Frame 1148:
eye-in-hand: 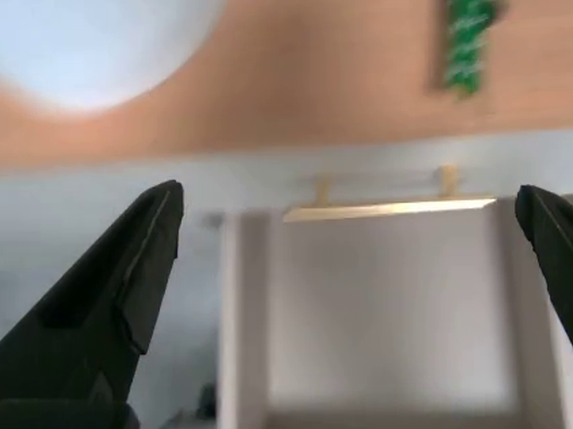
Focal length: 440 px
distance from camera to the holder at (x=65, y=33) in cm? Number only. 17.5
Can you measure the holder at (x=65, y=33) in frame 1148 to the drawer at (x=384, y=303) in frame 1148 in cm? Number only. 50.1
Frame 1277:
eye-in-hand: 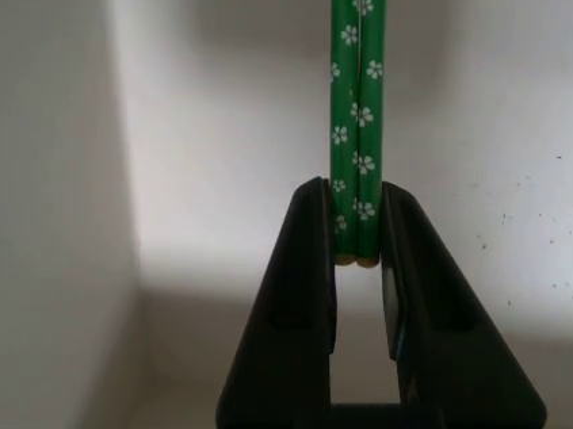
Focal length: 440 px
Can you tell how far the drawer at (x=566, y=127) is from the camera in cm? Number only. 16.1
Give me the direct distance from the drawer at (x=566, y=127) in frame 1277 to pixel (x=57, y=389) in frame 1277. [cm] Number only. 21.7
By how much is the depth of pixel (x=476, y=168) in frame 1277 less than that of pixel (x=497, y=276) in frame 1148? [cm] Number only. 38.5
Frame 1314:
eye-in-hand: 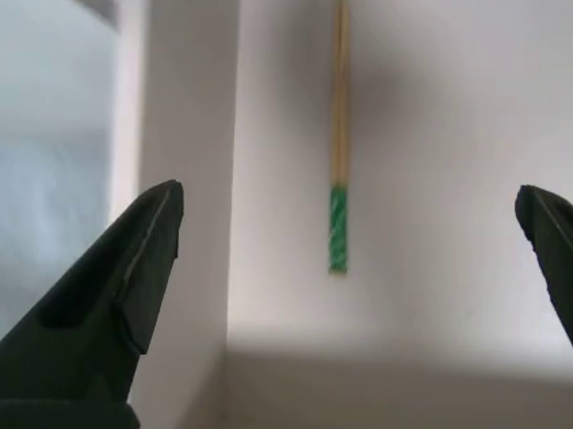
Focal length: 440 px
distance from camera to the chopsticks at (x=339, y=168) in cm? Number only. 36.2
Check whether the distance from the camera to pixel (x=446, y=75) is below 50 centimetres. yes
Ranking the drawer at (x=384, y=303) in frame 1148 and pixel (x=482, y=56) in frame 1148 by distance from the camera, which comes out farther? drawer at (x=384, y=303) in frame 1148
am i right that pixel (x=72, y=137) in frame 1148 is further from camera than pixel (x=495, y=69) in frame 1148 yes
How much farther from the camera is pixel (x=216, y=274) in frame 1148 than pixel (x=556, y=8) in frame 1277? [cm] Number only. 86.8
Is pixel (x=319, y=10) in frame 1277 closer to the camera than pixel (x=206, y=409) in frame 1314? yes
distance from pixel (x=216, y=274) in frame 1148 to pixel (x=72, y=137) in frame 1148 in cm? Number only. 78.9
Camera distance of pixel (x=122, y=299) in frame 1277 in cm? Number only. 20.8
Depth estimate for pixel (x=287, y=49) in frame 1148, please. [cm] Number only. 23.0
